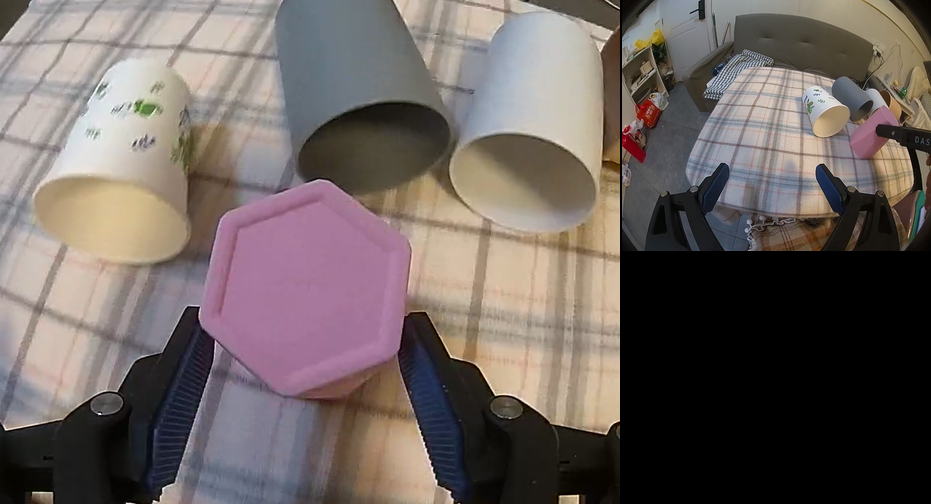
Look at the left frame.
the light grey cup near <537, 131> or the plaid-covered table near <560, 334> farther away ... the plaid-covered table
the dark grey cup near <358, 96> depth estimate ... 15.9 cm
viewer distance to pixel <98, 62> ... 26.3 cm
